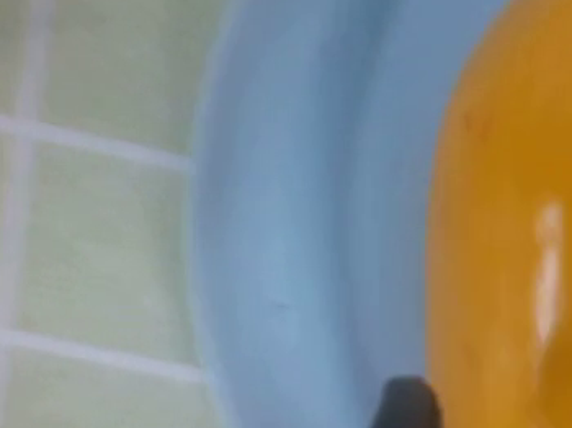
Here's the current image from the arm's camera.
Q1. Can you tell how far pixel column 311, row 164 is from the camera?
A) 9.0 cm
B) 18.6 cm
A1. B)

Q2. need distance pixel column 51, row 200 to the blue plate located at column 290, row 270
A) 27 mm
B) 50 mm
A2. B)

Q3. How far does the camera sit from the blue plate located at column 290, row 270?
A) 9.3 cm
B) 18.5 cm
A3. B)

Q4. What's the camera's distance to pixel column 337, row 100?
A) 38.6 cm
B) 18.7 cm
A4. B)

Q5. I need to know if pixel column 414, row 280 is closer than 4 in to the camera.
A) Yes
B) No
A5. B)

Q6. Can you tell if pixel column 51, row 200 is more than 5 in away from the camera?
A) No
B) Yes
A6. B)

